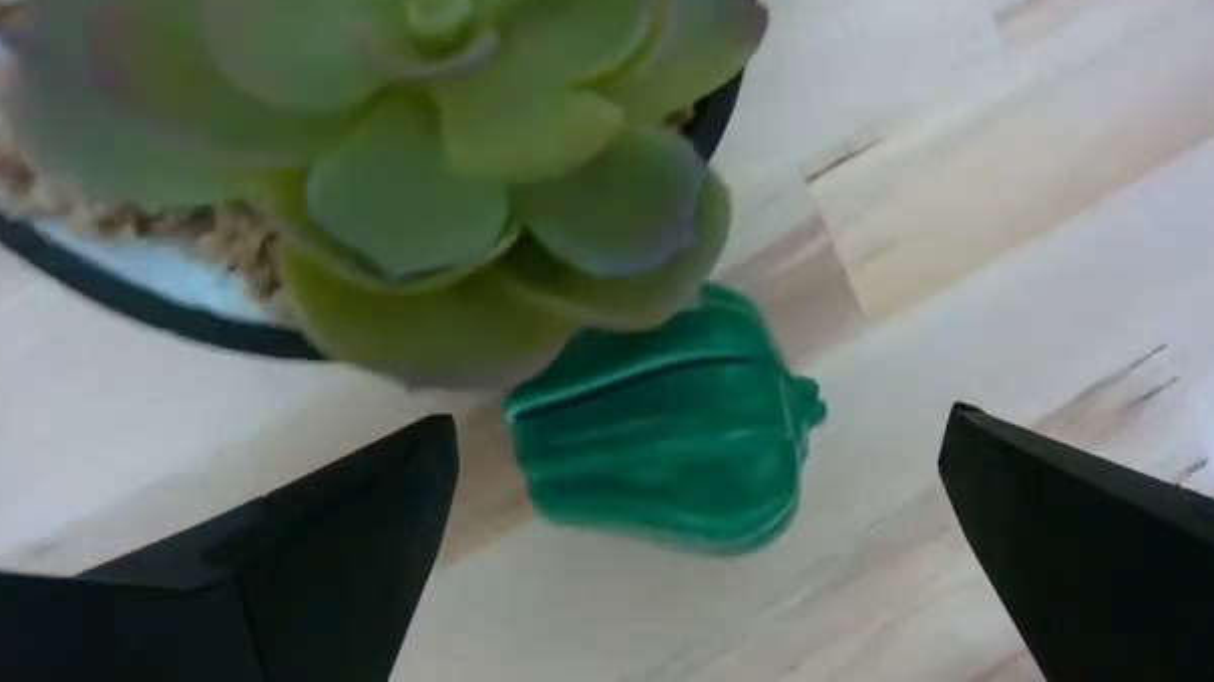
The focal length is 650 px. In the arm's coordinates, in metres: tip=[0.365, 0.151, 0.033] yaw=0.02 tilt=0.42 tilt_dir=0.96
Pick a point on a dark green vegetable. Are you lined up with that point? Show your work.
Dark green vegetable: pixel (668, 425)
Where the gripper would land: (695, 440)
Error right in the image ≈ -0.005 m
Error up in the image ≈ 0.003 m
Image right, in the arm's axes = (cos(yaw), sin(yaw)) = (cos(0.02), sin(0.02)) = (1.000, 0.020)
Image up, in the arm's axes = (-sin(yaw), cos(yaw)) = (-0.020, 1.000)
Move = error right * image right + error up * image up = -0.005 * (1.000, 0.020) + 0.003 * (-0.020, 1.000) = (-0.005, 0.003) m
New position = tip + move = (0.365, 0.151) + (-0.005, 0.003) = (0.360, 0.154) m
Distance to move = sqrt((-0.005)^2 + 0.003^2) = 0.006 m
Lined up (within 0.02 m)? 0.006 < 0.02, so yes
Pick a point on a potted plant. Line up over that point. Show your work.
Potted plant: pixel (419, 141)
Where the gripper would land: (695, 440)
Error right in the image ≈ -0.041 m
Error up in the image ≈ 0.037 m
Image right, in the arm's axes = (cos(yaw), sin(yaw)) = (cos(0.02), sin(0.02)) = (1.000, 0.020)
Image up, in the arm's axes = (-sin(yaw), cos(yaw)) = (-0.020, 1.000)
Move = error right * image right + error up * image up = -0.041 * (1.000, 0.020) + 0.037 * (-0.020, 1.000) = (-0.042, 0.036) m
New position = tip + move = (0.365, 0.151) + (-0.042, 0.036) = (0.323, 0.187) m
Distance to move = sqrt((-0.042)^2 + 0.036^2) = 0.055 m
Lined up to begin with (within 0.02 m)? 0.055 >= 0.02, so no
